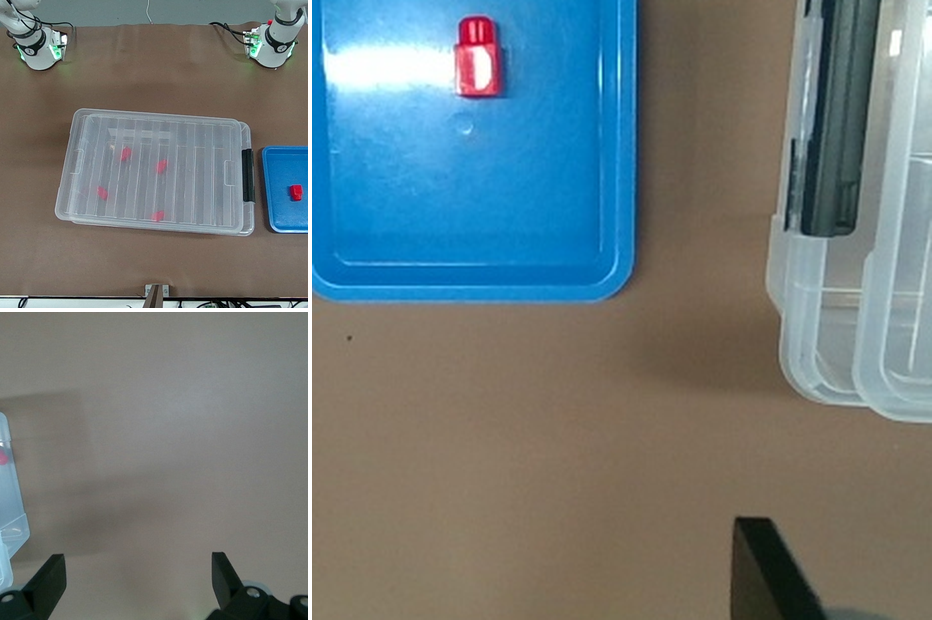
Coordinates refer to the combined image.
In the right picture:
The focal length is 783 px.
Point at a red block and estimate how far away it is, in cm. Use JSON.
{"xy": [477, 55], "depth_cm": 57.0}
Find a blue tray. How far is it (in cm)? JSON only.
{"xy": [314, 79], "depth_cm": 59.6}
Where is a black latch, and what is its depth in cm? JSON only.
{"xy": [840, 101], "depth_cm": 43.6}
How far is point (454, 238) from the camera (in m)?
0.626
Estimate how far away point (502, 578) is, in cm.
68.0
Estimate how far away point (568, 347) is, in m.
0.641
